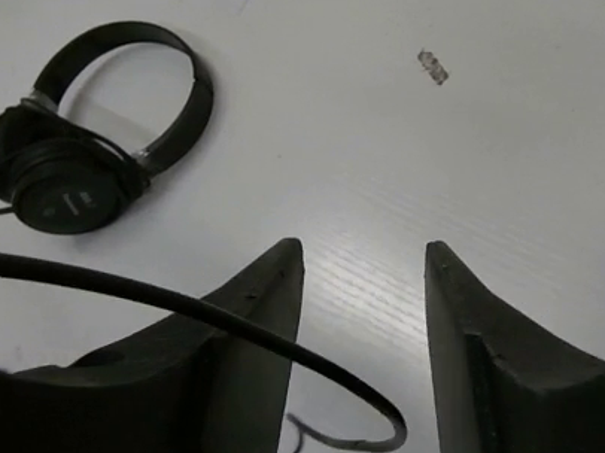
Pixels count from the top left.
The real-world distance between the point at [239, 397] and the point at [191, 248] is approximately 12 in.
The point at [143, 70] is at a depth of 19 in.
Measured from the camera, the point at [415, 303] is 12 in away.
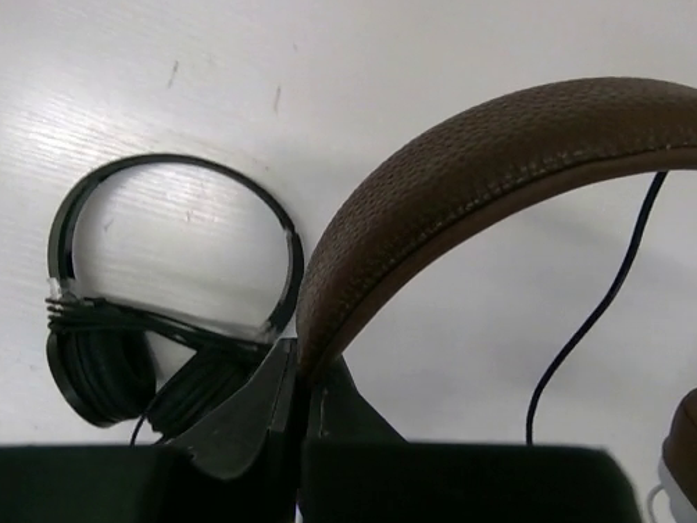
The real-world distance between the point at [224, 9] and the point at [689, 230] is approximately 14 in.
The point at [378, 115] is at a depth of 14 in.
Measured from the camera, the point at [224, 9] is 13 in away.
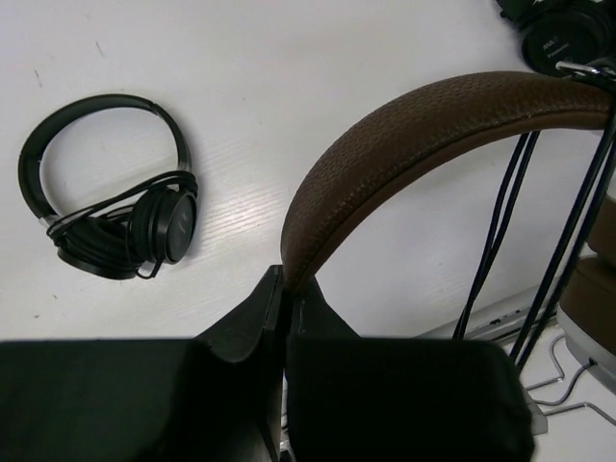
The real-world distance between the point at [195, 25] and the point at [235, 149] is approximately 5 in.
The point at [479, 88] is at a depth of 4 in.
Measured from the camera, the point at [70, 241] is 12 in away.
